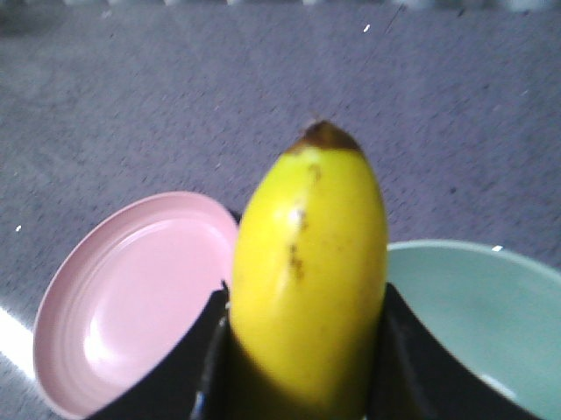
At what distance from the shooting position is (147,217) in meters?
0.429

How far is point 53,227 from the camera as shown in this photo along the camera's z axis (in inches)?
19.57

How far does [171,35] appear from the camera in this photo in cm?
69.6

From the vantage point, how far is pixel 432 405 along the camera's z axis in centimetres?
6.8

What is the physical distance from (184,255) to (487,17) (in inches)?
15.74

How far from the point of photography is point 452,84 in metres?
0.422

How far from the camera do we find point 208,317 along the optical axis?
96 millimetres

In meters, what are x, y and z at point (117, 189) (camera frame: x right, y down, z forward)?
(-0.193, -0.013, 0.500)

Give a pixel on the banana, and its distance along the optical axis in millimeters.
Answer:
(307, 271), 88 millimeters

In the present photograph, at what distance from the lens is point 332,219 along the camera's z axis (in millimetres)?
92

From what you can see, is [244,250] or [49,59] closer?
[244,250]

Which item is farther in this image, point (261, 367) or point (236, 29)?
point (236, 29)

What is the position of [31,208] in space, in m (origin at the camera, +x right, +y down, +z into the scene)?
(-0.312, 0.010, 0.534)

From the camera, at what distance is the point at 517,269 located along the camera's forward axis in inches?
8.09

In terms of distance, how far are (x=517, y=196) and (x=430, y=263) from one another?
0.147m

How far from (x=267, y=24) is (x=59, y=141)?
1.110ft

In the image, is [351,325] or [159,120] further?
[159,120]

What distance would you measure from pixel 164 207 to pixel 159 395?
1.209 feet
